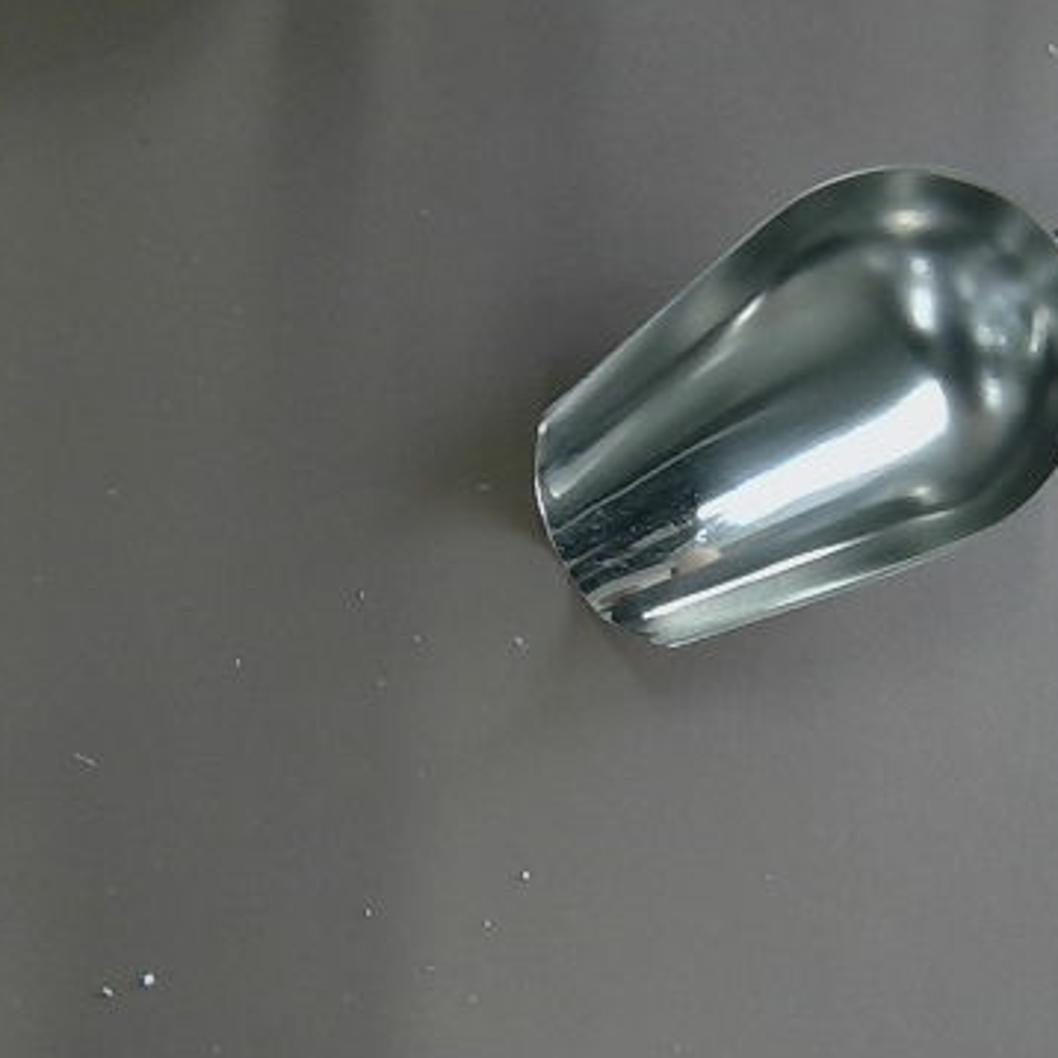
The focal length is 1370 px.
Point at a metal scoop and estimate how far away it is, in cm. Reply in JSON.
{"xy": [864, 385], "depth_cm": 35.5}
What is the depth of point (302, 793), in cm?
36.5
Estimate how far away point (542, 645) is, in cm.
37.1
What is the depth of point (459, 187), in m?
0.38
